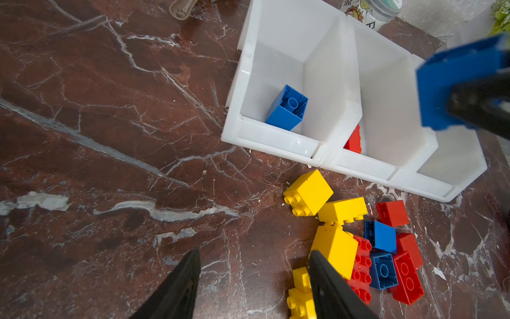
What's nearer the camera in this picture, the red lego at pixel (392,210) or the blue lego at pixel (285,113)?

the blue lego

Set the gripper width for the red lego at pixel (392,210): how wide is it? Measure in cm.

~4.1 cm

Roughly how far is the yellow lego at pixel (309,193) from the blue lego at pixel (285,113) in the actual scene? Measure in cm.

~8.6 cm

